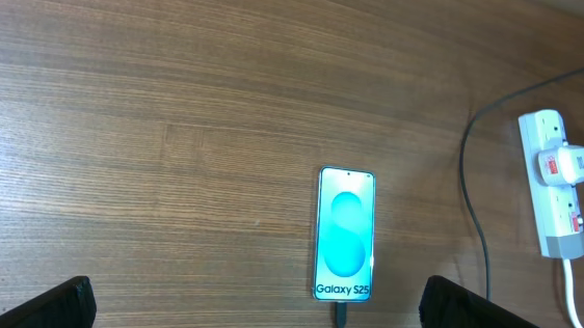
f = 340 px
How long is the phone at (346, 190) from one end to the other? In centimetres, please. Around 14.5 cm
